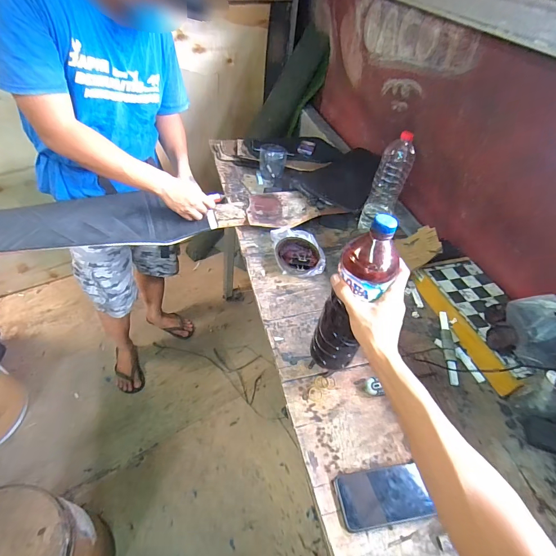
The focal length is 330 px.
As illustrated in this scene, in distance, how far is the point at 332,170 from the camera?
1.161m

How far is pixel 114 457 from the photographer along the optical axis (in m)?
1.244

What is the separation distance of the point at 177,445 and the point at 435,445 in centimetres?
119.0

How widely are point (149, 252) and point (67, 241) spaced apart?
0.457 meters

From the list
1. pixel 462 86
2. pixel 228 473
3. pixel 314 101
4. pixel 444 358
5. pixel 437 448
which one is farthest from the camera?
pixel 314 101

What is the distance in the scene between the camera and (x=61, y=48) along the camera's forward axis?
715mm

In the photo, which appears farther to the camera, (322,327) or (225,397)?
(225,397)

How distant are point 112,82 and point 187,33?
0.749m

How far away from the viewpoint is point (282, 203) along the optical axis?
3.341 ft

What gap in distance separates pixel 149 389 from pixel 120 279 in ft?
1.810

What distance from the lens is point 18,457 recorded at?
1211 millimetres

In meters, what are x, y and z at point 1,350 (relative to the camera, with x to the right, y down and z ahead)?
(-0.870, 0.230, 1.038)

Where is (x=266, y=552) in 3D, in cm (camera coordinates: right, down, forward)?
(-3.8, 90.4, 108.3)

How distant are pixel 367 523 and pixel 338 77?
5.387ft

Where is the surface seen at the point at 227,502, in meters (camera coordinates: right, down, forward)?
(-0.179, 0.795, 1.168)

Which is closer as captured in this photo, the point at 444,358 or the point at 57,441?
the point at 444,358

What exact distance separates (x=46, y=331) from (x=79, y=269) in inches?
27.65

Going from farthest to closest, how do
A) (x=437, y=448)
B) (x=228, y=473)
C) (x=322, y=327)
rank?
(x=228, y=473), (x=322, y=327), (x=437, y=448)

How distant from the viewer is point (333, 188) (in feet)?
3.540

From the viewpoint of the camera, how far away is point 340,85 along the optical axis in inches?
59.12

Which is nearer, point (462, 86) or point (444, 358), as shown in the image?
point (444, 358)

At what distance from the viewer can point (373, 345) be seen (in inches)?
17.66

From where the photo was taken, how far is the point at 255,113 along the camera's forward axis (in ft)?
5.627
